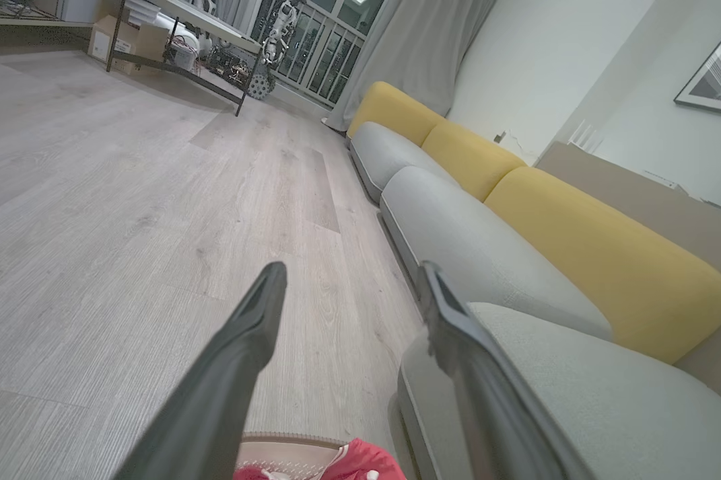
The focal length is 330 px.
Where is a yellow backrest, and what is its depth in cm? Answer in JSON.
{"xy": [662, 296], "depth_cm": 104.1}
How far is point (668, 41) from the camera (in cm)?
185.5
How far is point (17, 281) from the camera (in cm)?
58.5
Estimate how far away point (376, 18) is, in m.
3.239
